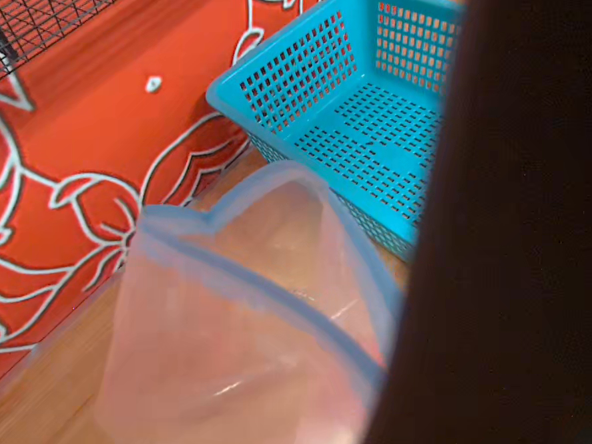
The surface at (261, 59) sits 21.5 inches from the camera.
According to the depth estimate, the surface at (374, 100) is 23.7 inches from the camera.
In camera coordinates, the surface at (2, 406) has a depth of 18.0 inches.
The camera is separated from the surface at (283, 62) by 22.2 inches.
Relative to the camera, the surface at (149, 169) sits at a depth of 21.4 inches.
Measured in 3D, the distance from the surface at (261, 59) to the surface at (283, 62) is 1.2 inches.
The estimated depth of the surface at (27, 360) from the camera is 19.8 inches.
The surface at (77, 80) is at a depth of 17.8 inches.
